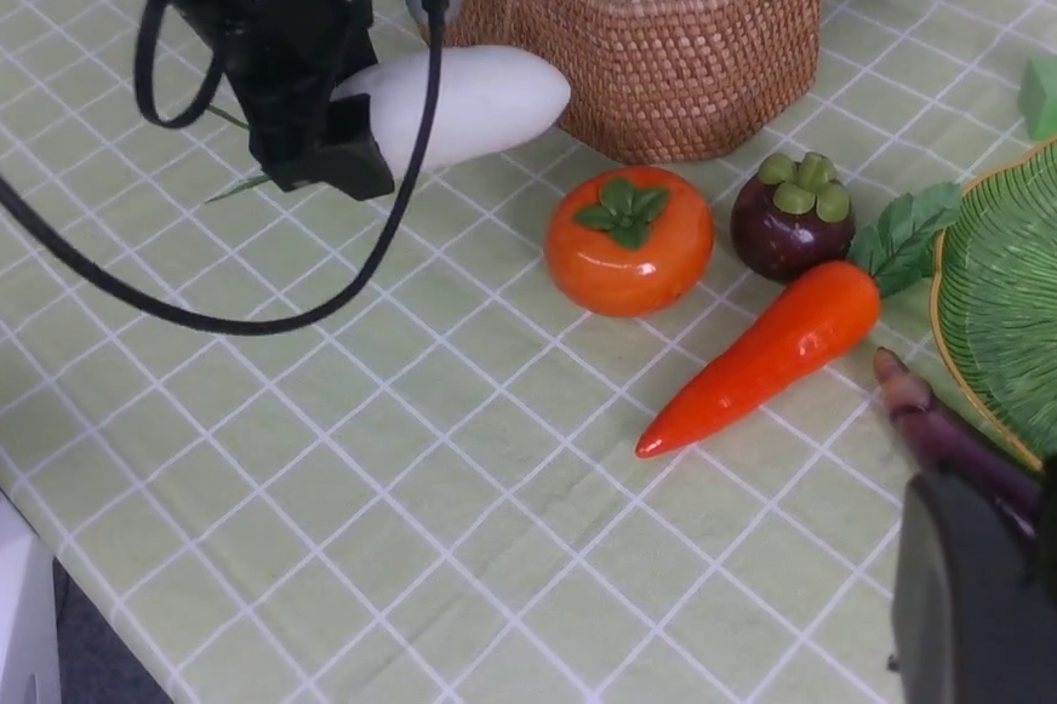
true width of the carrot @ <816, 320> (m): 0.04
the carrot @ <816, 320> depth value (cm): 53
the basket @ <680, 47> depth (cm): 58
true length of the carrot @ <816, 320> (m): 0.20
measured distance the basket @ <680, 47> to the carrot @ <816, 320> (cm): 16
